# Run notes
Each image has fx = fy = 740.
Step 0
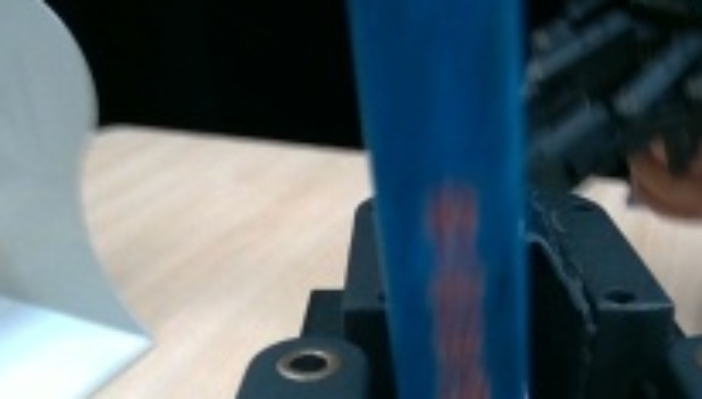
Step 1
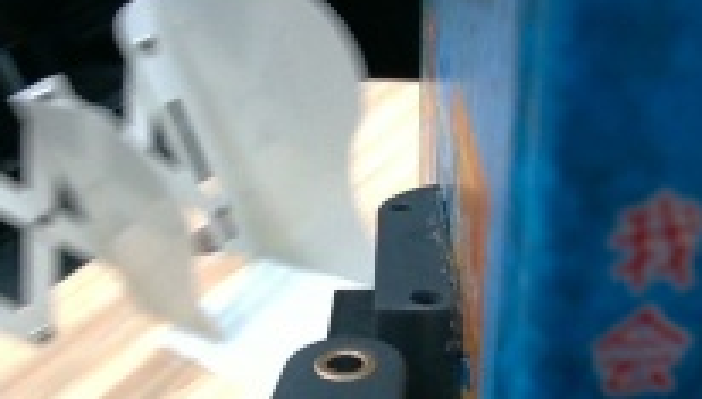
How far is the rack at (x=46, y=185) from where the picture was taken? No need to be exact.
It's 39 centimetres away.

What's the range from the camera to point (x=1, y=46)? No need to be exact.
Its depth is about 171 centimetres.

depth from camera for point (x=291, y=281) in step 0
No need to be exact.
It's about 43 centimetres away.

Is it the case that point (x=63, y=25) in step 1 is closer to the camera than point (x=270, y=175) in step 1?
No

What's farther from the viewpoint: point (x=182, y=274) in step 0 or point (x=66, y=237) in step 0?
It would be point (x=182, y=274) in step 0.

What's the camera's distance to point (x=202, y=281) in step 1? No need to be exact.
The camera is 48 centimetres from point (x=202, y=281) in step 1.

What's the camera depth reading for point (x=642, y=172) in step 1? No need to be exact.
That's 4 centimetres.

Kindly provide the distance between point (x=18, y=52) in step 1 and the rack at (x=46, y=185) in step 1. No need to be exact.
~174 centimetres

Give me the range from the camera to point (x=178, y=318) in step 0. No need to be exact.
Point (x=178, y=318) in step 0 sits about 41 centimetres away.

